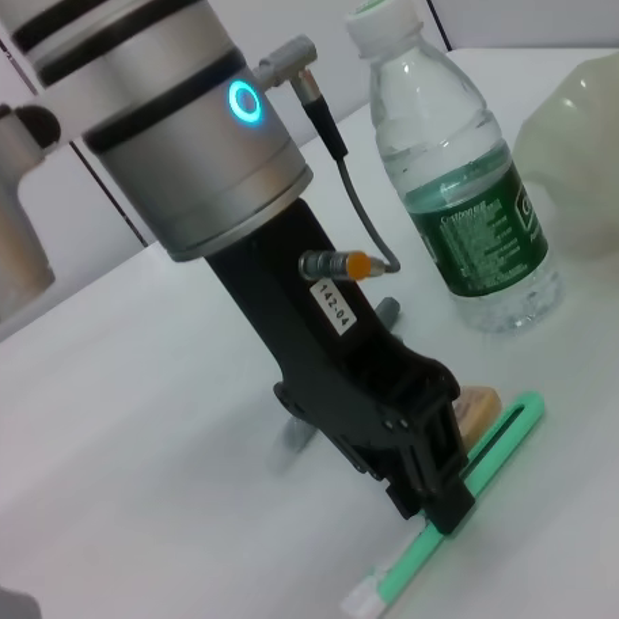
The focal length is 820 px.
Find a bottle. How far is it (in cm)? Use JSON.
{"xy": [444, 151], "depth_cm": 38.9}
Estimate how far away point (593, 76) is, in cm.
52.7
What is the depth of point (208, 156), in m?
0.248
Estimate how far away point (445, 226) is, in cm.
40.4
